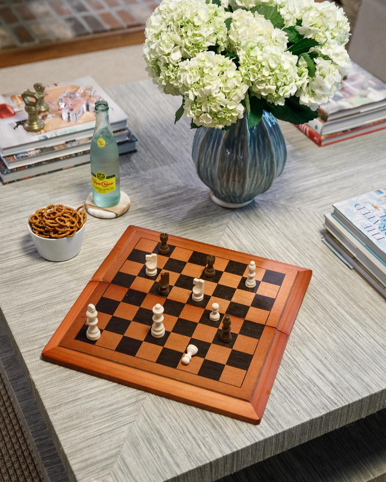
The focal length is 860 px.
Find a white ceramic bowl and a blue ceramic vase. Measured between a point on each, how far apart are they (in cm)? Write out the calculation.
White ceramic bowl: pixel (58, 245), depth ≈ 167.4 cm
Blue ceramic vase: pixel (240, 160), depth ≈ 174.5 cm
Offset in the image plane ≈ 39.5 cm
Depth offset = 174.5 - 167.4 = 7.1 cm
Straight-line distance = √(offset in the image plane² + depth offset²) = √(39.5² + 7.1²) = 40.1 cm
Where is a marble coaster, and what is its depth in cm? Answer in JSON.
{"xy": [108, 210], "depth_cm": 181.4}
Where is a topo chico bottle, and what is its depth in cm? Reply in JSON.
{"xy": [104, 160], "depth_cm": 174.7}
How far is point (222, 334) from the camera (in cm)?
154.7
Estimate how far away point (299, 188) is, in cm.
192.0
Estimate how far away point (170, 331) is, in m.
1.567
